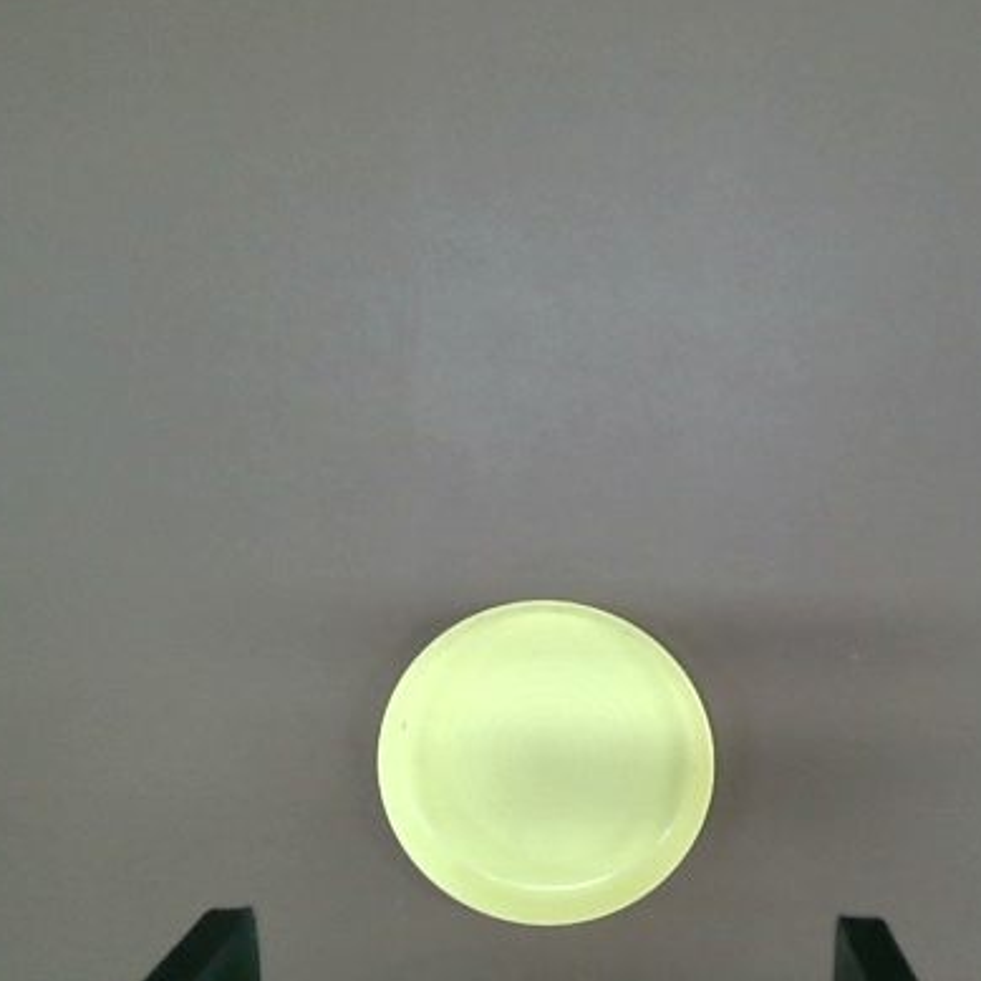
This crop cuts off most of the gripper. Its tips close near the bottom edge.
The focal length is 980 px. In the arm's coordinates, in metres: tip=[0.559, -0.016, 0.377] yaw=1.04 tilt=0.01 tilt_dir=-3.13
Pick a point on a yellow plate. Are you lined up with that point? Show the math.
Yellow plate: pixel (548, 762)
Spot straight below the gripper: (597, 619)
Error right in the picture ~ -0.028 m
Error up in the picture ~ -0.083 m
Picture right, in the arm's axes = (cos(yaw), sin(yaw)) = (cos(1.04), sin(1.04)) = (0.506, 0.862)
Picture up, in the arm's axes = (-sin(yaw), cos(yaw)) = (-0.862, 0.506)
Move = error right * picture right + error up * picture up = -0.028 * (0.506, 0.862) + (-0.083) * (-0.862, 0.506) = (0.057, -0.066) m
Target = tip + move = (0.559, -0.016) + (0.057, -0.066) = (0.616, -0.082) m
Distance to move = sqrt(0.057**2 + (-0.066)**2) = 0.087 m
Lined up (within 0.02 m)? 0.087 >= 0.02, so no
